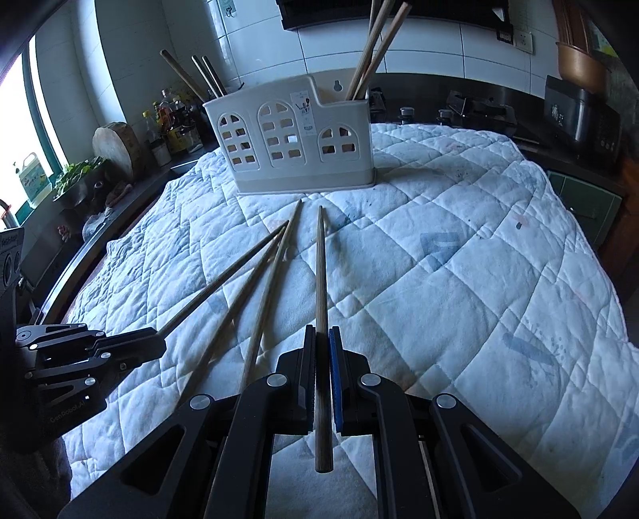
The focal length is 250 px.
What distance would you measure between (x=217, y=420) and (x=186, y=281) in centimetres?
19.1

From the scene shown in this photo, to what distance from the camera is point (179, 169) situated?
2.234 ft

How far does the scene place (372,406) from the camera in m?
0.072

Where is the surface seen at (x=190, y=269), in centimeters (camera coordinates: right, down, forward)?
(-13.5, -0.3, 23.5)

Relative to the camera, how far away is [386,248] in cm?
20.4

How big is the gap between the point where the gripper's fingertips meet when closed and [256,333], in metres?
0.059

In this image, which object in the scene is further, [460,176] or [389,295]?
[460,176]

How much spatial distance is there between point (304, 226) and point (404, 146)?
0.247m

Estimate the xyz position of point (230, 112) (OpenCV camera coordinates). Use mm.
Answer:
(-102, -184, 227)

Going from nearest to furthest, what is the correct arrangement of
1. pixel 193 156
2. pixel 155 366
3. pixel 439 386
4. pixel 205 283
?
pixel 439 386
pixel 155 366
pixel 205 283
pixel 193 156

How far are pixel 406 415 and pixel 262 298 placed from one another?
144mm

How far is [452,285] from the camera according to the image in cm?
16.6

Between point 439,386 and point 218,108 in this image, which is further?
point 218,108

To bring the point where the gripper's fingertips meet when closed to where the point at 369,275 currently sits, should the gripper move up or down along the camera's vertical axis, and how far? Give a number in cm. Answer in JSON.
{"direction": "up", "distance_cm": 3.4}

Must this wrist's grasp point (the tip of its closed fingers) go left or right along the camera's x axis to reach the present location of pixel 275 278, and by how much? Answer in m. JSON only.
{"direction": "left", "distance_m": 0.036}

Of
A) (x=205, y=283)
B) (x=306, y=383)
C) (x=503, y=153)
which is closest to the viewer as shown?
(x=306, y=383)

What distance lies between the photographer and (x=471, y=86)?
0.614 meters

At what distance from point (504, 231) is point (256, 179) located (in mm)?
296

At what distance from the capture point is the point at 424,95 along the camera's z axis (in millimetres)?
720

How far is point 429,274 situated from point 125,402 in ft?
0.911

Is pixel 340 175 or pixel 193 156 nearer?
pixel 340 175

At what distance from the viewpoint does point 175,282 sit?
226 mm

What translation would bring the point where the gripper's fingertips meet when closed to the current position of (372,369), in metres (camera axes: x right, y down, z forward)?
(0.031, 0.022, 0.009)

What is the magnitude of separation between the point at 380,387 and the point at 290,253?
16.2 cm

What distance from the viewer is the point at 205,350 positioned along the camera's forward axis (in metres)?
0.162

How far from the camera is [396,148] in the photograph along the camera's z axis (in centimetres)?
34.7

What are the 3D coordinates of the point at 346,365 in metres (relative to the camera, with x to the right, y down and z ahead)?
(0.011, 0.036, 0.090)
